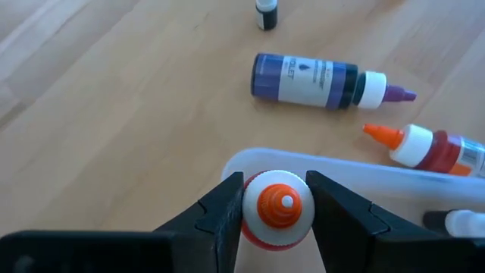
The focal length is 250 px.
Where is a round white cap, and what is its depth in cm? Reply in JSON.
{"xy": [410, 154], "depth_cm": 16.2}
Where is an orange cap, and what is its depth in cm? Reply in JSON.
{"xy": [278, 200], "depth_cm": 8.5}
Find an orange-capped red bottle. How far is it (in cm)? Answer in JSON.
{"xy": [438, 152], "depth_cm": 15.7}
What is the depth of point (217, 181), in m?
0.200
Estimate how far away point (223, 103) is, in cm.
21.7
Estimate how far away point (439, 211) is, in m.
0.170
